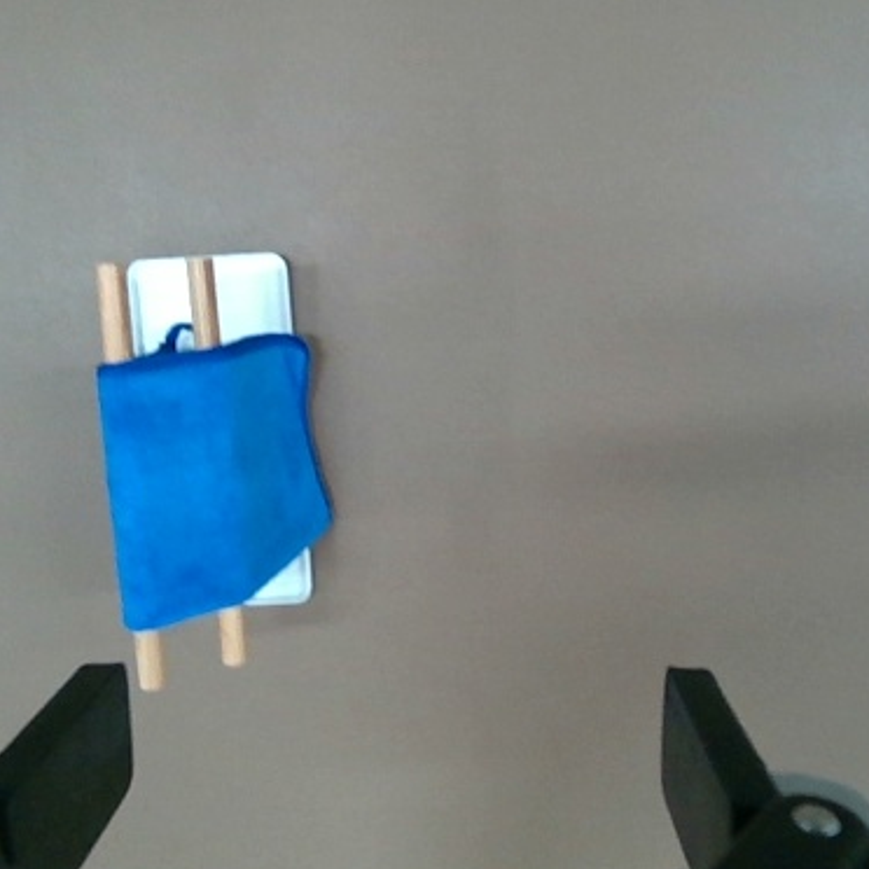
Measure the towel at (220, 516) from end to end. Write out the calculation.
Physical size ≈ 15.0 cm
Opposite edges: (198, 352), (233, 606)
Size in the image = √((233 − 198)² + (606 − 352)²) = 256 px
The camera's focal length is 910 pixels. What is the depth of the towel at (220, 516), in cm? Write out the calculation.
Depth = focal length × physical size / size in the image = 910 × 15.0 / 256 = 53.3 cm
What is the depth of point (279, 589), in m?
0.630
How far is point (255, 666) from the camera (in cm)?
64.4
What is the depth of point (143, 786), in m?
0.655
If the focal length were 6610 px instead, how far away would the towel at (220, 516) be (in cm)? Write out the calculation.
Depth = focal length × physical size / size in the image = 6610 × 15.0 / 256 = 387.3 cm
